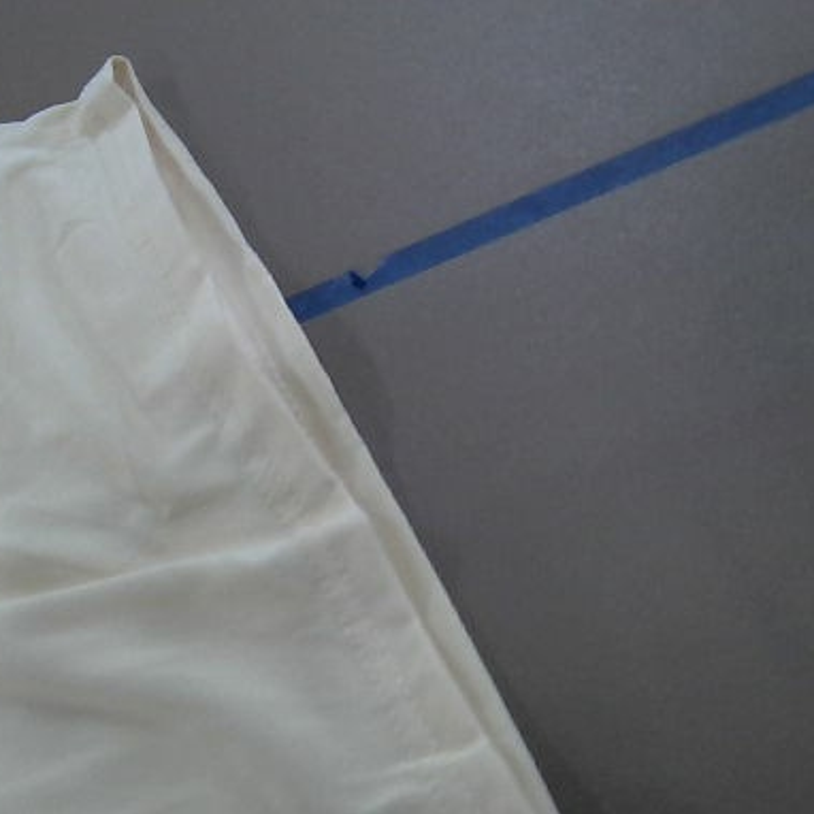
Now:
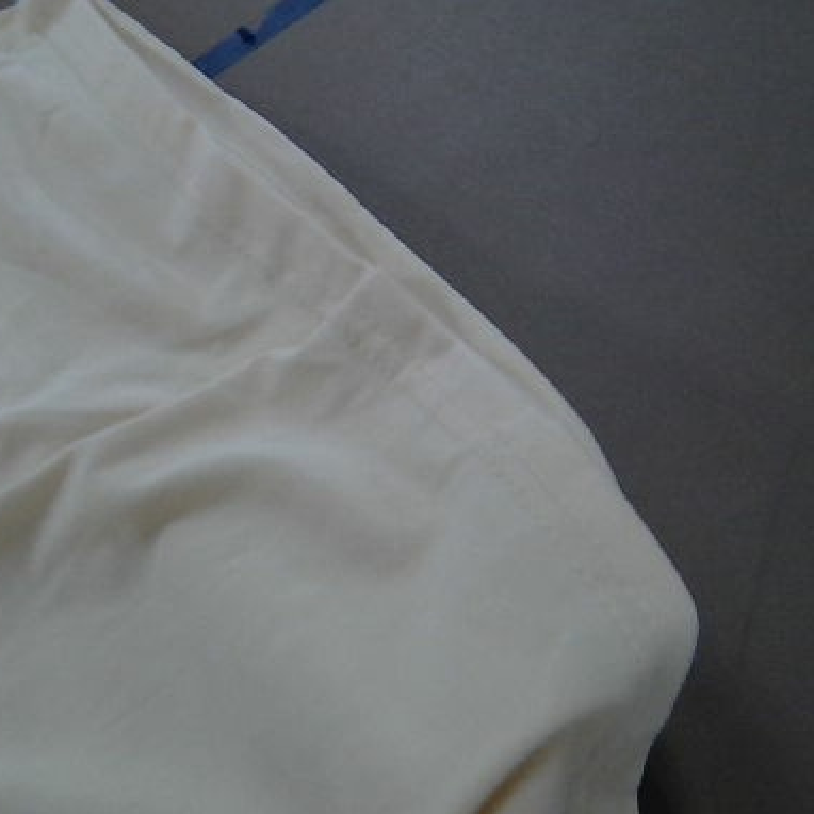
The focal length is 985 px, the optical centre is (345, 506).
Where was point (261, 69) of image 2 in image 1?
[362, 315]
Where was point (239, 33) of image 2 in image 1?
[350, 275]
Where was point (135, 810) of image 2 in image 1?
out of view
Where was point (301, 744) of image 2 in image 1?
out of view
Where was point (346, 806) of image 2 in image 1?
out of view
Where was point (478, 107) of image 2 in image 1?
[589, 420]
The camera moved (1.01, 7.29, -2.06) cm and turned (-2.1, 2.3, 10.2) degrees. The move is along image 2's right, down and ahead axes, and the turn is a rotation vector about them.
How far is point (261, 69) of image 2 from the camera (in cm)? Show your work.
In image 1: (362, 315)
Lens distortion: small
Corrected for the turn = (362, 315) rotated by (2.1, -2.3, -10.2) degrees = (285, 281)
Disparity in y = 281 - 69 = 212 px
Pixels from centre = 281 - 506 = -225 px
Depth = (focal length · move down - pixels from centre · move ahead) / disparity = (985 · 7.29 - (-225) · (-2.06)) / 212 = (7180.65 - 463.5) / 212 = 6717.15 / 212 = 31.7 cm
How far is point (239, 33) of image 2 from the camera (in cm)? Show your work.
In image 1: (350, 275)
Lens distortion: small
Corrected for the turn = (350, 275) rotated by (2.1, -2.3, -10.2) degrees = (266, 243)
Disparity in y = 243 - 33 = 210 px
Pixels from centre = 243 - 506 = -263 px
Depth = (focal length · move down - pixels from centre · move ahead) / disparity = (985 · 7.29 - (-263) · (-2.06)) / 210 = (7180.65 - 541.78) / 210 = 6638.87 / 210 = 31.6 cm
